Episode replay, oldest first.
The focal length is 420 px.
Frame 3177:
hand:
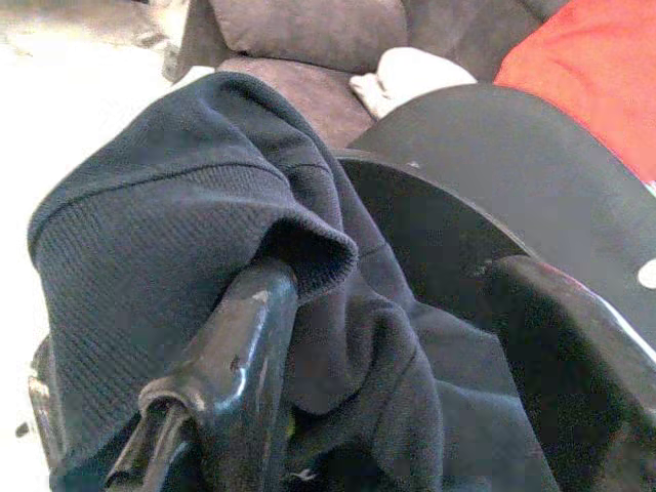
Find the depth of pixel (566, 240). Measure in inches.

Approximately 14.5 inches.

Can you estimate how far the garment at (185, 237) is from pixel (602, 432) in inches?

Approximately 3.2 inches.

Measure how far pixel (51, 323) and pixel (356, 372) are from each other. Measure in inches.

Approximately 3.1 inches.

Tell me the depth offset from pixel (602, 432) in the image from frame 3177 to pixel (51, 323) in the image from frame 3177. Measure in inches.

Approximately 1.0 inches.

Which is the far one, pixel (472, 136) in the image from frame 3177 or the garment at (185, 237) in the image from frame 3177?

Pixel (472, 136) in the image from frame 3177.

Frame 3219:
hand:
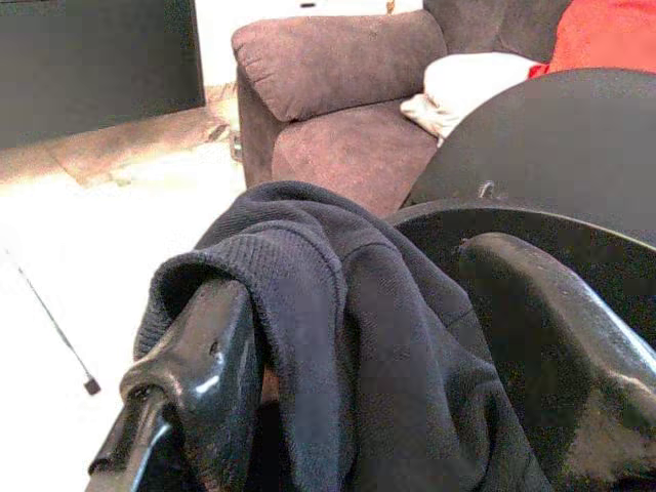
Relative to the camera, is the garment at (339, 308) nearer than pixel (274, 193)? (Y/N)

Y.

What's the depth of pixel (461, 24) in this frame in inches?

Approximately 39.5 inches.

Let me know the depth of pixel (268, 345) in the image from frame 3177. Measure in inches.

Approximately 2.7 inches.

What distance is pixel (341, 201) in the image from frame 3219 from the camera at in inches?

Approximately 6.2 inches.

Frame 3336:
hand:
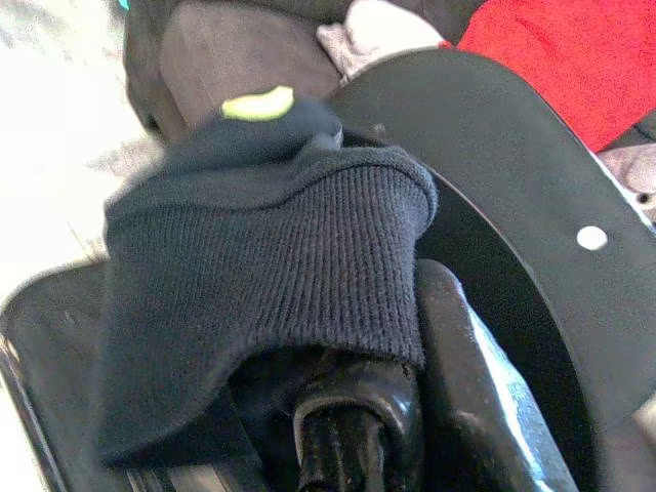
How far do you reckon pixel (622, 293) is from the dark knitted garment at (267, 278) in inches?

Approximately 15.9 inches.

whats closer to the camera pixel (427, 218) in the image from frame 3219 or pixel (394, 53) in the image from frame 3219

Pixel (427, 218) in the image from frame 3219.

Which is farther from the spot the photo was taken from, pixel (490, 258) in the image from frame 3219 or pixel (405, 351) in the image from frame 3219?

Pixel (405, 351) in the image from frame 3219.

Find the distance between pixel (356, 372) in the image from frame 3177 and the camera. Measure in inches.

Approximately 4.9 inches.

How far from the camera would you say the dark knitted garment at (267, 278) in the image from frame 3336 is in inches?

Approximately 2.8 inches.

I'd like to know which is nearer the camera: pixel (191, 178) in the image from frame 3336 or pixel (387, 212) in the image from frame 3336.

Pixel (387, 212) in the image from frame 3336.

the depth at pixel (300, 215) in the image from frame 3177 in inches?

Approximately 3.8 inches.

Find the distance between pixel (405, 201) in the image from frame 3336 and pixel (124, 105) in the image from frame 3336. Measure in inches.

Approximately 46.6 inches.

